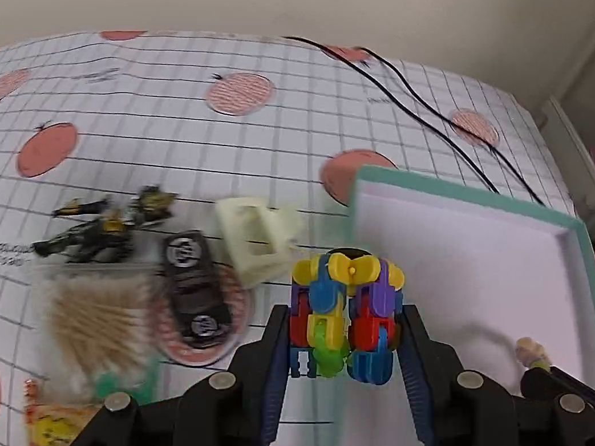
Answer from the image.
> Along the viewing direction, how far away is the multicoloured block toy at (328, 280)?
Roughly 10.6 centimeters
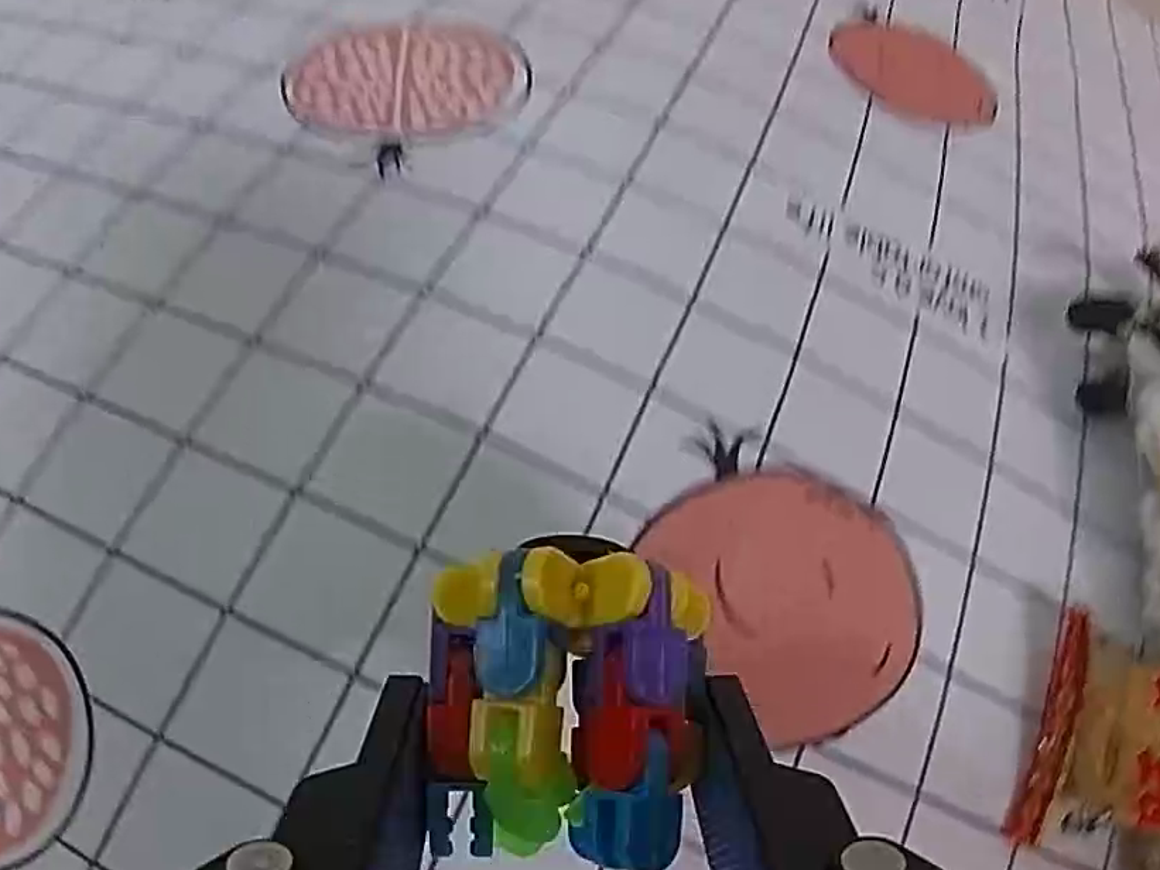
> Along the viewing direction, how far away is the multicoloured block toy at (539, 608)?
Roughly 10.5 centimeters
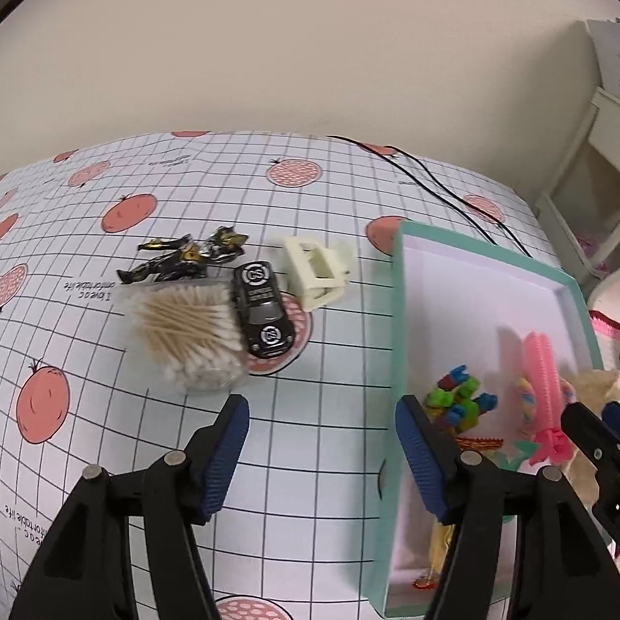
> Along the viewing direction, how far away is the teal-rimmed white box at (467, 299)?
Roughly 23.8 centimeters
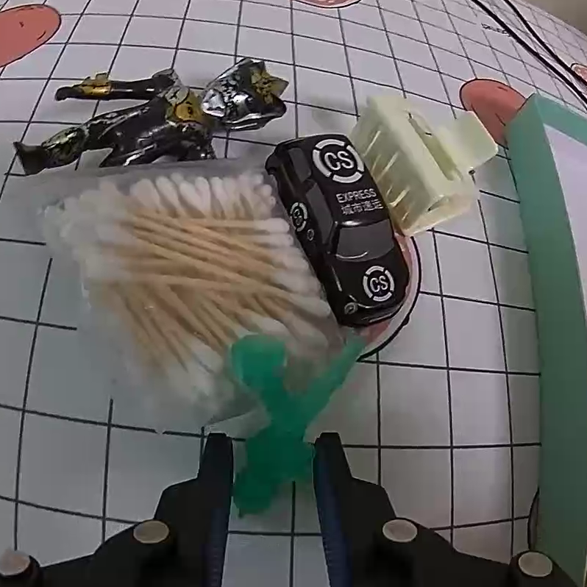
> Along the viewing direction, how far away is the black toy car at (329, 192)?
Roughly 13.6 centimeters
